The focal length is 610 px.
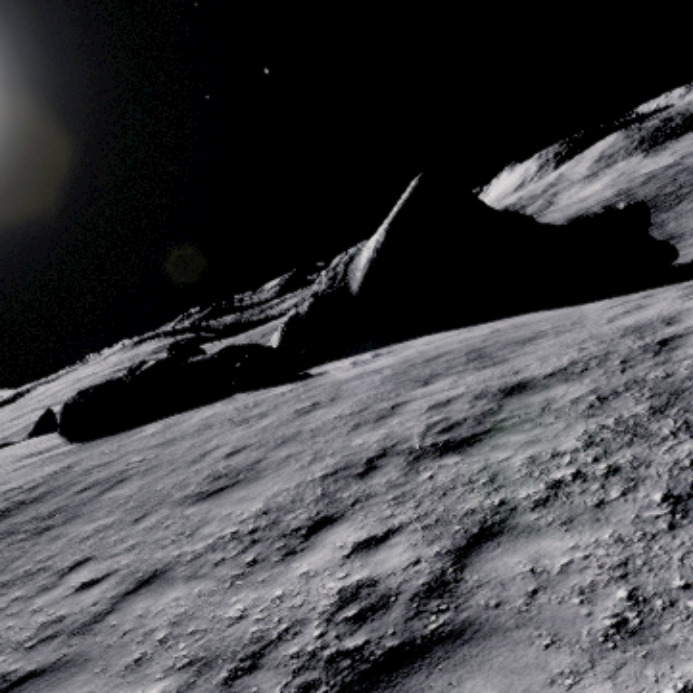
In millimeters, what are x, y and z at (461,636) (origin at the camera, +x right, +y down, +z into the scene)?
(762, 2031, 4616)

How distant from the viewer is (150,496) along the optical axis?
10956 millimetres

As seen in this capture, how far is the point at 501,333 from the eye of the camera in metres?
15.7

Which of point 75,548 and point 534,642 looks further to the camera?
point 75,548

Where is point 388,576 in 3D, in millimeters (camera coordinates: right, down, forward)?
(322, 2042, 5712)

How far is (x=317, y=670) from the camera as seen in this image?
15.6 ft

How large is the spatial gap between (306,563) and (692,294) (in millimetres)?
10127

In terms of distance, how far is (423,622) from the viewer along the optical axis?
490cm

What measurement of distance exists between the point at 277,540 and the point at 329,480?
1481 millimetres

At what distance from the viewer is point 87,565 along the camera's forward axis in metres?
8.70

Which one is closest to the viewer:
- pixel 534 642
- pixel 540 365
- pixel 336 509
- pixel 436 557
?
pixel 534 642

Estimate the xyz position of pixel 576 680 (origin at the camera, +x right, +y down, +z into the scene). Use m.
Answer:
(1.29, 1.93, 3.92)

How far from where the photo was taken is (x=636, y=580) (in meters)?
4.60

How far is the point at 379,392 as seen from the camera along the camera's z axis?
12.6 metres

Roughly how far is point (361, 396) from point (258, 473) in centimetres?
339

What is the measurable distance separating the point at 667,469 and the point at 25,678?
6.52 m

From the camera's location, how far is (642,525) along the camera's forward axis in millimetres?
5228

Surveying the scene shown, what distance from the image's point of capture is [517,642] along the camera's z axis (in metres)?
4.39

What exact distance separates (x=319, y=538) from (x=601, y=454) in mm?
3056

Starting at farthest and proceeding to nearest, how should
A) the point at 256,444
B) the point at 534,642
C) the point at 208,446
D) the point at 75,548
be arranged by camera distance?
the point at 208,446
the point at 256,444
the point at 75,548
the point at 534,642

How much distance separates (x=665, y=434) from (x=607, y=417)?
0.94m

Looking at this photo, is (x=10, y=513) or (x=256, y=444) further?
(x=10, y=513)

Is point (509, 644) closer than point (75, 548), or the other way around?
point (509, 644)
